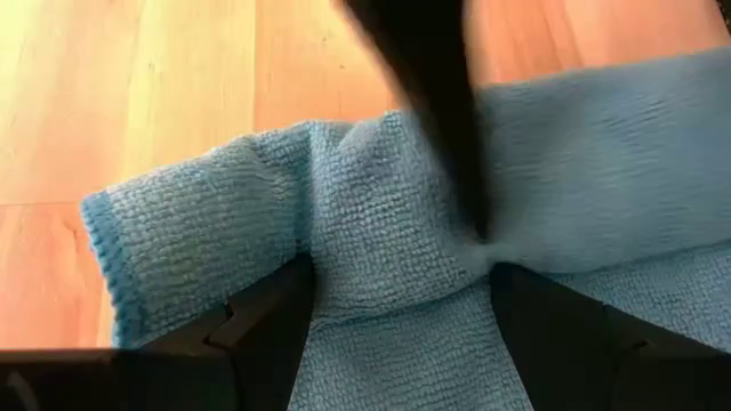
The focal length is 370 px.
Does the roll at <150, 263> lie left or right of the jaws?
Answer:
Left, judging by the image.
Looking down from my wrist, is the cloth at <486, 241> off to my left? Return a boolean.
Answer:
false
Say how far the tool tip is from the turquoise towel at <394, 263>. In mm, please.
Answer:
It measures 11 mm.
